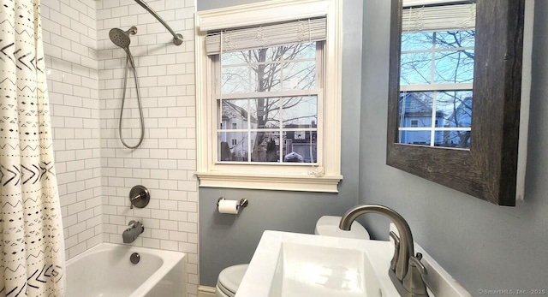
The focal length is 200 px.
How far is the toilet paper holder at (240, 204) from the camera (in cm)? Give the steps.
Edges: (216, 201), (248, 202)
Physical size ~ 23.7 cm
Apparent size = sqrt((248 - 216)**2 + (202 - 201)**2) = 32 px
Distance from the camera = focal length * physical size / apparent size = 200 * 23.7 / 32 = 148.1 cm
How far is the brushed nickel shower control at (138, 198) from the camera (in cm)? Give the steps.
Edges: (139, 184), (139, 208)
Physical size ~ 20.0 cm
Apparent size = 208 - 184 = 24 px
Distance from the camera = focal length * physical size / apparent size = 200 * 20.0 / 24 = 166.7 cm
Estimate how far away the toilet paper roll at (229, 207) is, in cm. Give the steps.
Edges: (217, 207), (238, 207)
Physical size ~ 15.2 cm
Apparent size = 238 - 217 = 21 px
Distance from the camera = focal length * physical size / apparent size = 200 * 15.2 / 21 = 144.8 cm
